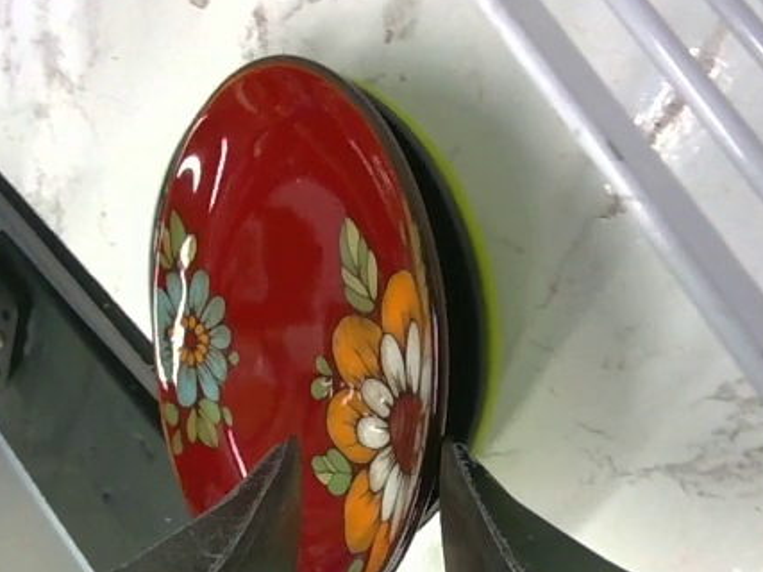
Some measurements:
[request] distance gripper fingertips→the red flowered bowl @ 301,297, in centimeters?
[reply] 8.4 cm.
